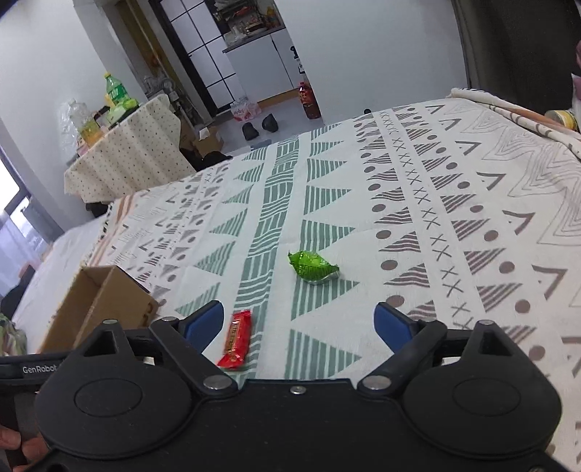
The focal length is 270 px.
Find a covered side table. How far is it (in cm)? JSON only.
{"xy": [127, 153], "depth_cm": 83.6}
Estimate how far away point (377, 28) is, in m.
1.060
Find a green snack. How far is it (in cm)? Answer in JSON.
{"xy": [313, 268], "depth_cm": 28.1}
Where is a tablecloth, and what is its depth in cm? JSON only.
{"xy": [436, 218], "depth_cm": 29.6}
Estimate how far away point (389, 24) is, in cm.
102.7
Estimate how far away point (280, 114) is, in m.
2.228
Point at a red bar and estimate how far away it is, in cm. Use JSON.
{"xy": [238, 340], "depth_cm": 26.5}
